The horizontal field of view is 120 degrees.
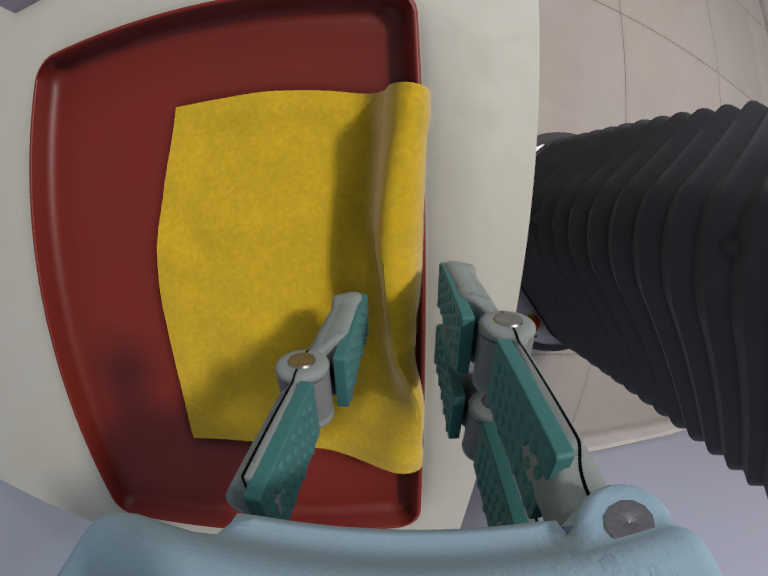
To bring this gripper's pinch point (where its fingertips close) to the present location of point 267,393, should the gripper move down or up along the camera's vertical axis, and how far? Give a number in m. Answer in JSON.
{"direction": "down", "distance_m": 0.040}

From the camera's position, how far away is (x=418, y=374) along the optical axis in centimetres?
16.5

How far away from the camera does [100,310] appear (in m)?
0.17

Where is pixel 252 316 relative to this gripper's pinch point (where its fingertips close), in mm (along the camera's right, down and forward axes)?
(-72, -3, 46)

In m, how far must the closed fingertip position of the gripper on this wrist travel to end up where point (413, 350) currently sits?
0.03

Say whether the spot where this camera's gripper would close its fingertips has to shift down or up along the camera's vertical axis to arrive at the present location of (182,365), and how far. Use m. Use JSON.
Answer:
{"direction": "down", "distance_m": 0.025}

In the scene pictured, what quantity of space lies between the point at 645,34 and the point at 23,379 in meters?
1.69

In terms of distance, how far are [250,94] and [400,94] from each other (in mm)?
77

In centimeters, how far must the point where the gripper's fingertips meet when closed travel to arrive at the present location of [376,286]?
4.6

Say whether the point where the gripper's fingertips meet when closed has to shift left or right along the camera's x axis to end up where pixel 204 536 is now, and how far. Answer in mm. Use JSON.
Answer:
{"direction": "left", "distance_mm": 28}

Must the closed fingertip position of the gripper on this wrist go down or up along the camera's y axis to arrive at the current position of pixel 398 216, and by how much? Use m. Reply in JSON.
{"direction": "up", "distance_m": 0.044}

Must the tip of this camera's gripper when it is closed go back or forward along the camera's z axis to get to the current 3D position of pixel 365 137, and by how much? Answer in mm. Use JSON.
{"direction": "forward", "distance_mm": 30}

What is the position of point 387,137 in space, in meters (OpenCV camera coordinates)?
(0.001, -0.057, 0.132)

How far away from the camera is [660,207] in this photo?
0.26 metres

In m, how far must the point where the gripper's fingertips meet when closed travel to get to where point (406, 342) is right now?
0.02

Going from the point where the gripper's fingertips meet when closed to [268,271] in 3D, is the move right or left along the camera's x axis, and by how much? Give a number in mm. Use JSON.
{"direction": "left", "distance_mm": 62}

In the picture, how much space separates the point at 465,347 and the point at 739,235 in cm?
25.2

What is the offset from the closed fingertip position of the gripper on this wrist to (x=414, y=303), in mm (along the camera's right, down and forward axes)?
(6, -11, 20)

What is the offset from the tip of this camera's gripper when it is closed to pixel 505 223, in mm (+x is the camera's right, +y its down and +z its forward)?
(58, -51, 56)

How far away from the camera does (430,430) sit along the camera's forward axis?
0.21 metres
